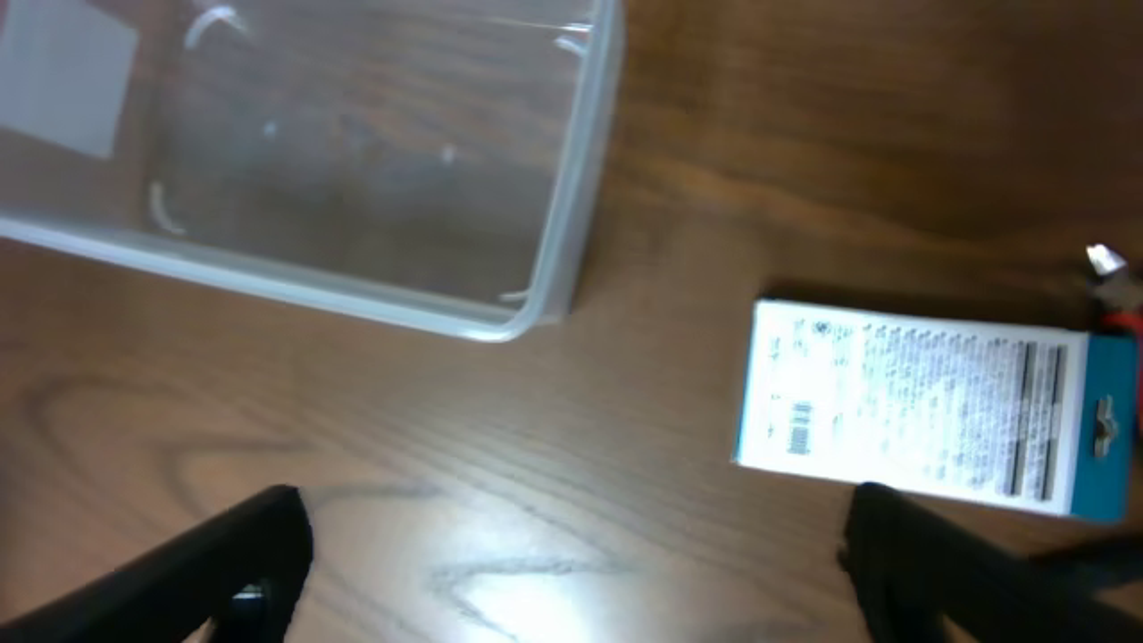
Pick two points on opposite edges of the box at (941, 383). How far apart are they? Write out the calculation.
Actual size ≈ 7.5 cm
Endpoints: (928, 494), (949, 320)
Apparent size = √((949 − 928)² + (494 − 320)²) = 175 px
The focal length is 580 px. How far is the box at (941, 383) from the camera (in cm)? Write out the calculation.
Distance = focal length × actual size / apparent size = 580 × 7.5 / 175 = 24.9 cm
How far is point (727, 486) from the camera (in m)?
0.283
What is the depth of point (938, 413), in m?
0.245
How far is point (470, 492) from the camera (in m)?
0.311
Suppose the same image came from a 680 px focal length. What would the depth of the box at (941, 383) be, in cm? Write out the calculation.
Distance = focal length × actual size / apparent size = 680 × 7.5 / 175 = 29.1 cm
